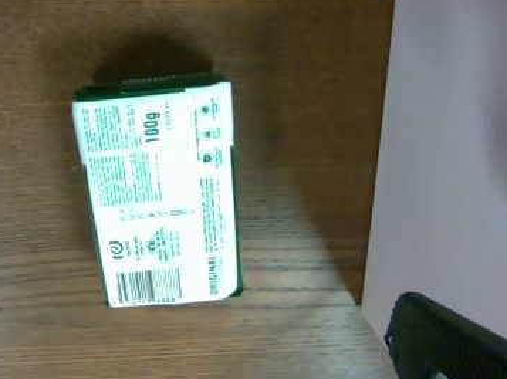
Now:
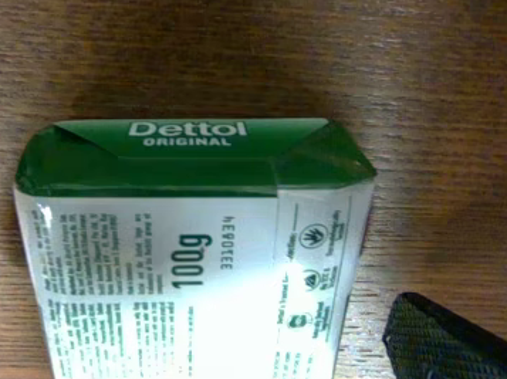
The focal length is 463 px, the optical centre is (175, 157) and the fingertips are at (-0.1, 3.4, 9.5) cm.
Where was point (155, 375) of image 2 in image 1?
[143, 200]
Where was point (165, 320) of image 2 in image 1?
[144, 163]
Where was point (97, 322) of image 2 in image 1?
[113, 167]
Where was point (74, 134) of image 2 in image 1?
[94, 85]
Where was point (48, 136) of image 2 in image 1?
[83, 87]
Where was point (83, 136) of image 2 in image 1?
[99, 85]
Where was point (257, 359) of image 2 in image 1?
[191, 184]
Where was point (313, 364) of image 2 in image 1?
[220, 185]
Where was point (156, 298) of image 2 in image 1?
[139, 150]
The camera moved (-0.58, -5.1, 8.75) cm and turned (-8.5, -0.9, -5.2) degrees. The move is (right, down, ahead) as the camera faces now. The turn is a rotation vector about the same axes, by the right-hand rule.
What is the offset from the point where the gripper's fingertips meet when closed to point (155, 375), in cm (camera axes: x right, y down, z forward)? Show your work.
In image 1: (143, 200)
Lens distortion: small
Without the rotation = (143, 200) rotated by (8.5, 0.9, 5.2) degrees = (150, 129)
Disparity in y = 129 - 375 = -246 px
Pixels from centre = 129 - 157 = -28 px
Depth = (focal length · move down - pixels from centre · move ahead) / disparity = (463 · (-5.1) - (-28) · 8.75) / (-246) = (-2361.3 - (-245)) / (-246) = -2116.3 / (-246) = 8.6 cm
Right of the camera = (x - centre x) · depth / focal length = (155 - 175) · 8.6 / 463 = -0.4 cm
Down from the camera = (y - centre y) · depth / focal length = (375 - 157) · 8.6 / 463 = 4.0 cm
Offset = (right, down, depth) - fingertips = (-0.4, 4.0, 8.6) - (-0.1, 3.4, 9.5) = (-0.3, 0.6, -0.9) cm
Between the fingers? yes
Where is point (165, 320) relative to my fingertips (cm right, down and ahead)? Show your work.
In image 1: (144, 163)
Lens distortion: small
Without the rotation = (144, 163) rotated by (8.5, 0.9, 5.2) degrees = (154, 92)
Disparity in y = 92 - 320 = -228 px
Pixels from centre = 92 - 157 = -65 px
Depth = (focal length · move down - pixels from centre · move ahead) / disparity = (463 · (-5.1) - (-65) · 8.75) / (-228) = (-2361.3 - (-568.75)) / (-228) = -1792.55 / (-228) = 7.9 cm
Right of the camera = (x - centre x) · depth / focal length = (165 - 175) · 7.9 / 463 = -0.2 cm
Down from the camera = (y - centre y) · depth / focal length = (320 - 157) · 7.9 / 463 = 2.8 cm
Offset = (right, down, depth) - fingertips = (-0.2, 2.8, 7.9) - (-0.1, 3.4, 9.5) = (-0.1, -0.6, -1.6) cm
Between the fingers? maybe
